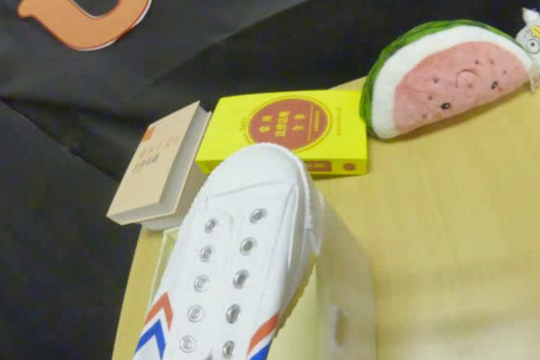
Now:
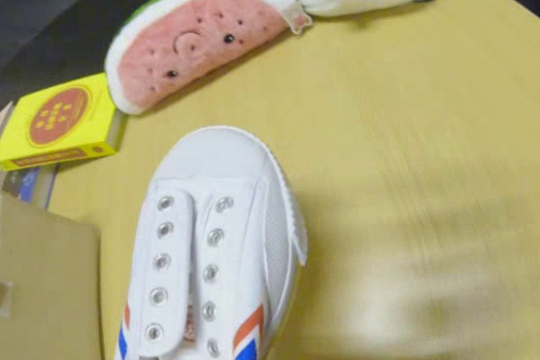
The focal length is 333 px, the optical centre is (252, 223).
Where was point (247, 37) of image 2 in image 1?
[505, 87]
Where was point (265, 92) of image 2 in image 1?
[521, 139]
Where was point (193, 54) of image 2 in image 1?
[468, 91]
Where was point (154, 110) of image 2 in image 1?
[405, 138]
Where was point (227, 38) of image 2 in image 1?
[493, 84]
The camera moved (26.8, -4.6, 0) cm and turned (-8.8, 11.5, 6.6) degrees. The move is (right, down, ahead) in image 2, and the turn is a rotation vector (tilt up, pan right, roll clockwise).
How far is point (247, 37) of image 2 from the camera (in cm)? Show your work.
In image 1: (505, 87)
Lens distortion: too large to triangulate
Estimated depth ≈ 36.2 cm
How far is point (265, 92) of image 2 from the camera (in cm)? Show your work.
In image 1: (521, 139)
Lens distortion: too large to triangulate
Estimated depth ≈ 37.3 cm
